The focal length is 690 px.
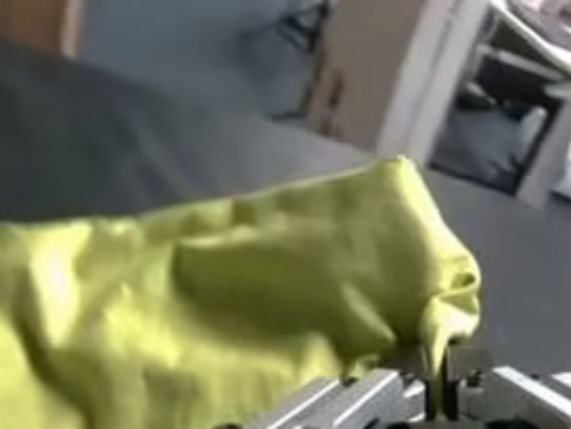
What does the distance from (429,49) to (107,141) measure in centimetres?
81.4

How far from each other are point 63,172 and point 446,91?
2.991 ft

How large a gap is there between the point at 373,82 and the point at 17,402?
1.15 metres

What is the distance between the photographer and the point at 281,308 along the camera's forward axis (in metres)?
0.32

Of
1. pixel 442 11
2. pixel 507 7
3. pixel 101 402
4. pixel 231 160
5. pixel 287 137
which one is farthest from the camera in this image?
pixel 507 7

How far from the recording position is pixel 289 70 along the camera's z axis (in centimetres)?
326.8

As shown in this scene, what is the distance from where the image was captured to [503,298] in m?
0.48

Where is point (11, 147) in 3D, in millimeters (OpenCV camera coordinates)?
(-167, -42, 461)

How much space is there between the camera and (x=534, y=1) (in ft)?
5.74

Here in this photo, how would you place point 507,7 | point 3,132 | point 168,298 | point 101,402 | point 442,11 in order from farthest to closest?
point 507,7
point 442,11
point 3,132
point 168,298
point 101,402

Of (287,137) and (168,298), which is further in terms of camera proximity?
(287,137)

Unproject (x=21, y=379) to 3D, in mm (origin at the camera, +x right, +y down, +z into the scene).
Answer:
(-103, 65, 297)

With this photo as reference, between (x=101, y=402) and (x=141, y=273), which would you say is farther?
(x=141, y=273)

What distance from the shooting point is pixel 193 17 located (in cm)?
346.0

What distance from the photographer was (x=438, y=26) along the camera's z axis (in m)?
1.16

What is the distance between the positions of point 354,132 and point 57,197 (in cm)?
104.2

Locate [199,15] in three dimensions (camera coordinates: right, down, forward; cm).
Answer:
(-41.3, -99.3, 353.0)

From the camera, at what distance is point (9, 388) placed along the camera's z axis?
0.958 feet

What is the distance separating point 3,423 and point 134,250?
101 millimetres

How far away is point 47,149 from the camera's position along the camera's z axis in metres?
0.47

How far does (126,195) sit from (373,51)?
3.353ft

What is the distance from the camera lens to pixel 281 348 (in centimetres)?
31.4

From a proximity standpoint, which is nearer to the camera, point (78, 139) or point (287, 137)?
point (78, 139)
